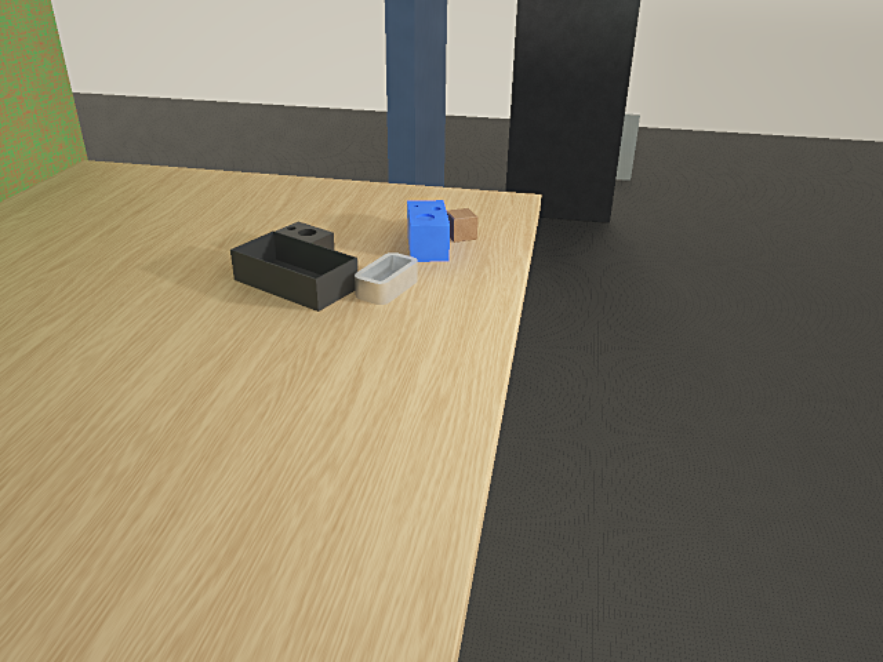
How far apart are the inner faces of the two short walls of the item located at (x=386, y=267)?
0.076 meters.
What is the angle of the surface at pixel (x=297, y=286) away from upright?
0°.
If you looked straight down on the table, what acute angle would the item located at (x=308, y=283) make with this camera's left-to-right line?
34°.
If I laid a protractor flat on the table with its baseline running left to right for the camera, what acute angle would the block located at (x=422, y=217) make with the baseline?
85°.
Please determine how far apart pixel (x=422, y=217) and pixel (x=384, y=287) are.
0.178 meters.
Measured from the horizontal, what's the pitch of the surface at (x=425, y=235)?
90°.
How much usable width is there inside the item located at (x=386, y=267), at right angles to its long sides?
0.035 meters.
